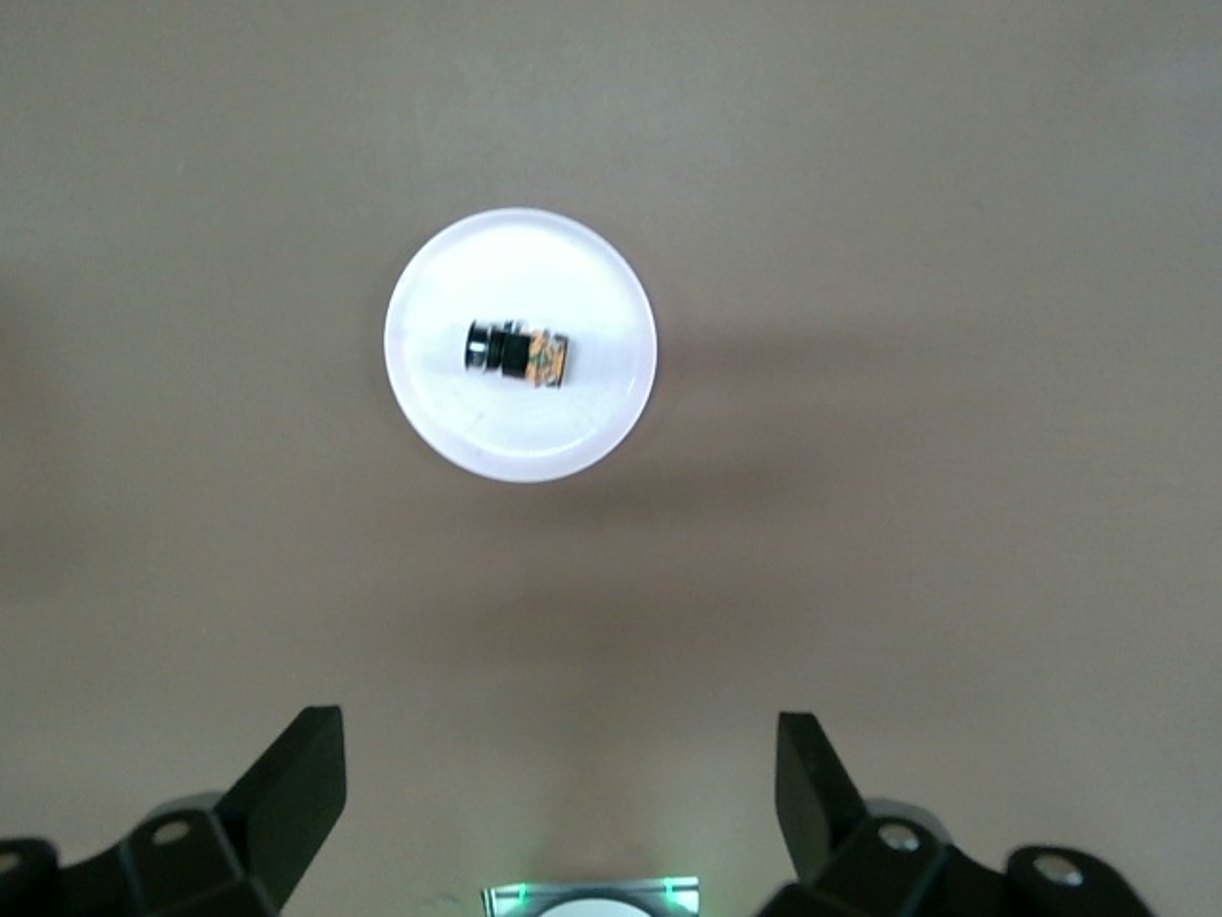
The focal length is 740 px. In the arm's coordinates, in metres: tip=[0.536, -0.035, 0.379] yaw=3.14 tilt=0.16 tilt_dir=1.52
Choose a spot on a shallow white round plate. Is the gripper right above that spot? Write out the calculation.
Shallow white round plate: at (537, 268)
Where the gripper would land: (599, 402)
Gap right in the image ≈ -0.040 m
Gap up in the image ≈ 0.093 m
Image right, in the arm's axes = (cos(yaw), sin(yaw)) = (cos(3.14), sin(3.14)) = (-1.000, 0.002)
Image up, in the arm's axes = (-sin(yaw), cos(yaw)) = (-0.002, -1.000)
Move = gap right × image right + gap up × image up = -0.040 × (-1.000, 0.002) + 0.093 × (-0.002, -1.000) = (0.040, -0.093) m
Goal = tip + move = (0.536, -0.035) + (0.040, -0.093) = (0.576, -0.128) m
Distance to move = √(0.040² + (-0.093)²) = 0.101 m
Lined up (within 0.02 m)? 0.101 ≥ 0.02, so no
